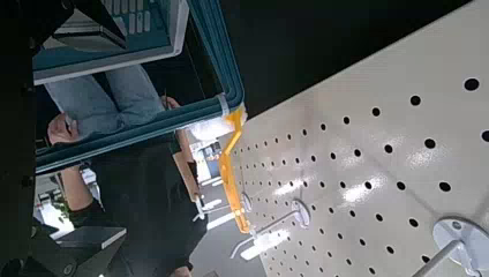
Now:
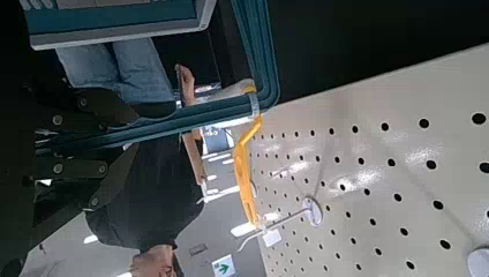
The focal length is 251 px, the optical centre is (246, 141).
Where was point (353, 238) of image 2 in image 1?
[339, 233]
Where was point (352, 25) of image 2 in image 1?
[309, 35]
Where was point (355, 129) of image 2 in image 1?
[323, 127]
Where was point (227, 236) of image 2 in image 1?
[238, 260]
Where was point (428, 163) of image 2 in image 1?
[386, 148]
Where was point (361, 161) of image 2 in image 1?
[333, 155]
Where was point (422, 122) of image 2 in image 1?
[374, 111]
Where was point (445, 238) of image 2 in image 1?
[413, 216]
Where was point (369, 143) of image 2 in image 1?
[337, 138]
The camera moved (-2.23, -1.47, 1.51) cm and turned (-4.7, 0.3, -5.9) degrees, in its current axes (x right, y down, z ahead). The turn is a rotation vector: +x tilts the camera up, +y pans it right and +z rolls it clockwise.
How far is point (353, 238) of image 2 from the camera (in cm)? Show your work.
In image 1: (339, 233)
Lens distortion: small
Without the rotation = (339, 233) rotated by (4.7, -0.3, 5.9) degrees = (326, 219)
Parallax in x = 326 - 353 = -27 px
Pixels from centre = 326 - 246 = 80 px
Depth = (focal length * move right - pixels from centre * move ahead) / parallax = (251 * (-2.23) - 80 * 1.51) / (-27) = (-559.73 - 120.8) / (-27) = -680.53 / (-27) = 25.2 cm
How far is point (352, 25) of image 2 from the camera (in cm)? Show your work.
In image 1: (309, 35)
Lens distortion: small
Without the rotation = (309, 35) rotated by (4.7, -0.3, 5.9) degrees = (322, 17)
Parallax in x = 322 - 352 = -30 px
Pixels from centre = 322 - 246 = 76 px
Depth = (focal length * move right - pixels from centre * move ahead) / parallax = (251 * (-2.23) - 76 * 1.51) / (-30) = (-559.73 - 114.76) / (-30) = -674.49 / (-30) = 22.5 cm
